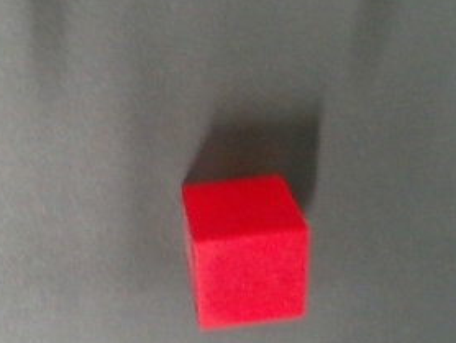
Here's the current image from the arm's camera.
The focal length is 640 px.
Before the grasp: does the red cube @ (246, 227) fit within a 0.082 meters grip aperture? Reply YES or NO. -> YES.
